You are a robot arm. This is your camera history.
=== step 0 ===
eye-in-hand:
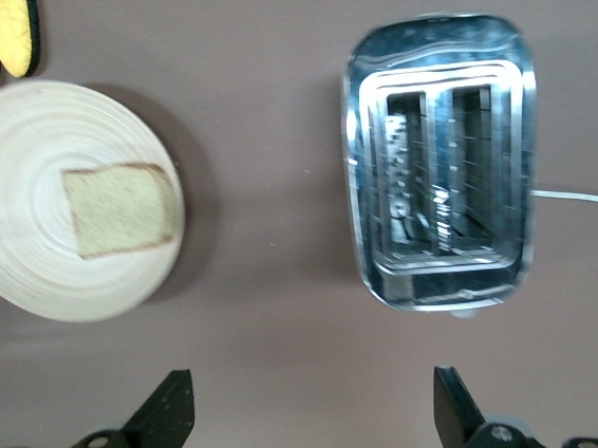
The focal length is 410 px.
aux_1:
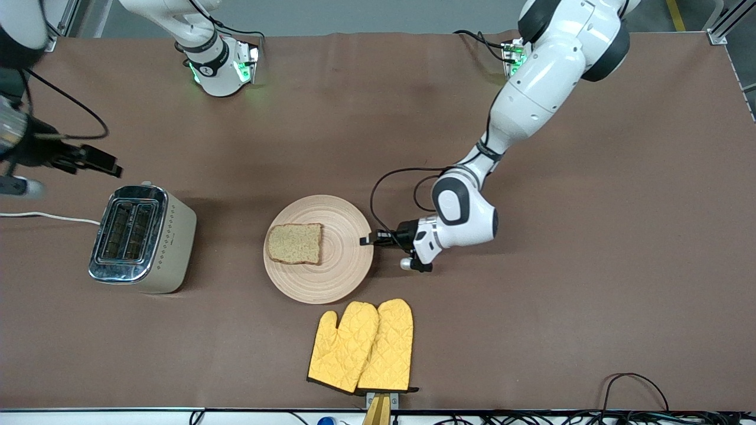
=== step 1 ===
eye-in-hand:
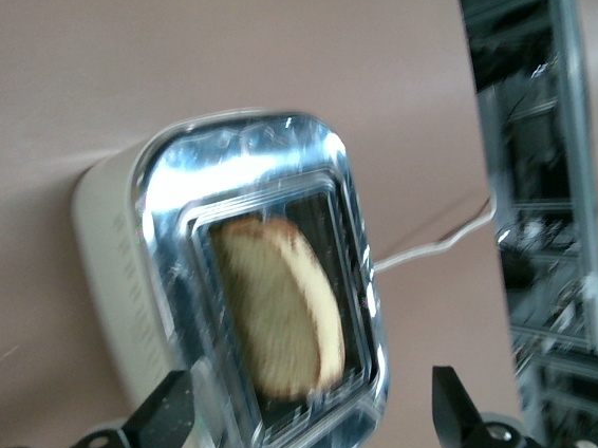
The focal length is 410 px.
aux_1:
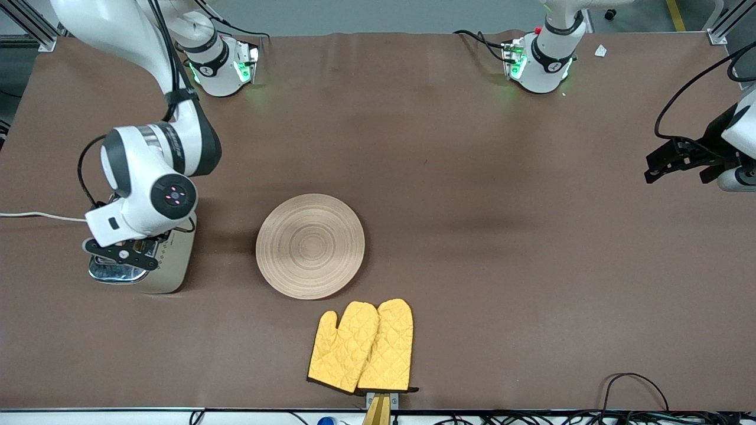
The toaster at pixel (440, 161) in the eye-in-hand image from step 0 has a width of 6 inches.
